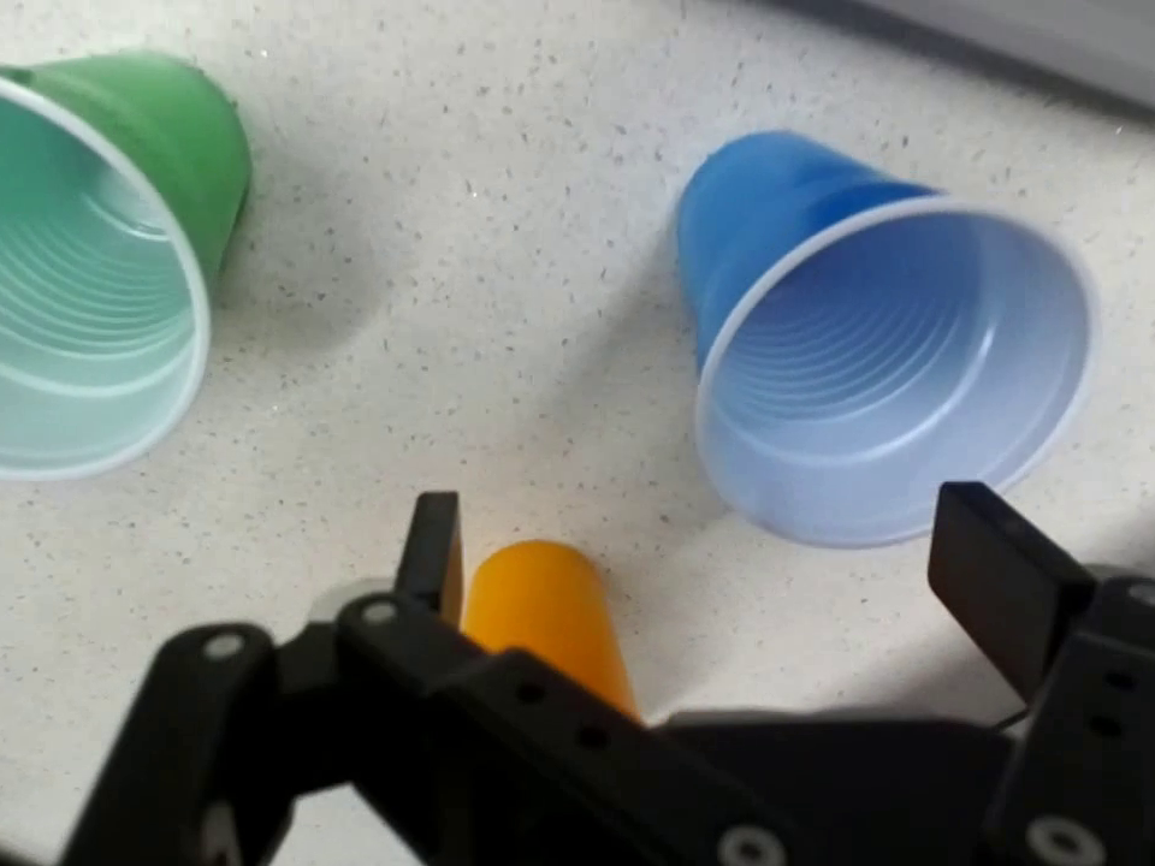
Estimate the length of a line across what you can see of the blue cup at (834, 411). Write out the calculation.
Physical size: about 9.2 cm
Opposite edges: (786, 537), (922, 187)
Size in pixels = sqrt((922 - 786)^2 + (537 - 187)^2) = 375 px
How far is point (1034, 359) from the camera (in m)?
0.215
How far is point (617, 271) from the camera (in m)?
0.310
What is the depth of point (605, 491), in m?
0.360
